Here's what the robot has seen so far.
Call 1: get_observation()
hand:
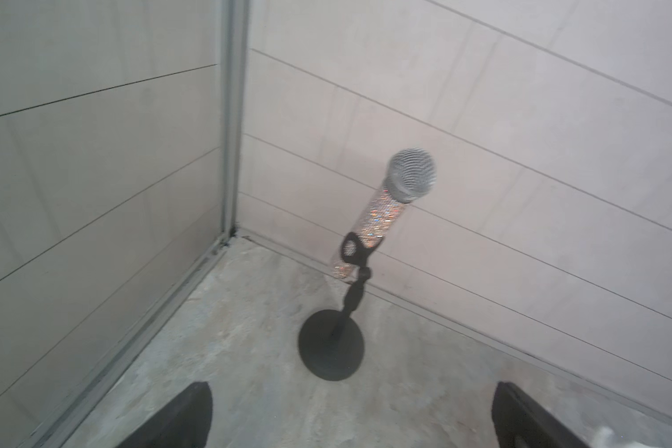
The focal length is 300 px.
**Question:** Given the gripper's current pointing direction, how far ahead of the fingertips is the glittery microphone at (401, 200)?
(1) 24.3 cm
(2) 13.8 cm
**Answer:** (1) 24.3 cm

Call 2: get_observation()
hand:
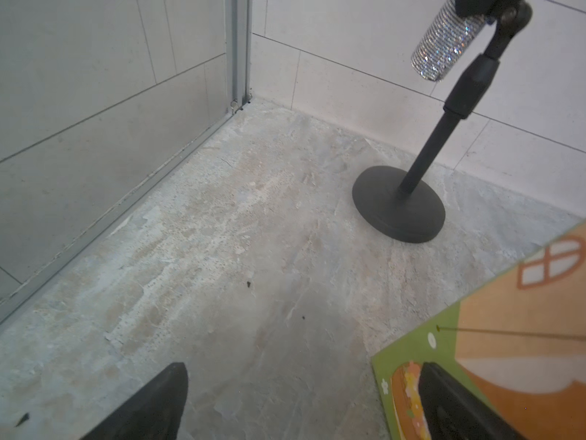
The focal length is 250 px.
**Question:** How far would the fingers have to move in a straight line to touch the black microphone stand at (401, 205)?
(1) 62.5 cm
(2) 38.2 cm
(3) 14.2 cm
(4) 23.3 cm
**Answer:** (4) 23.3 cm

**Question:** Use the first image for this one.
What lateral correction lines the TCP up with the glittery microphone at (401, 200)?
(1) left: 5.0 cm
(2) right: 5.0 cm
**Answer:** (2) right: 5.0 cm

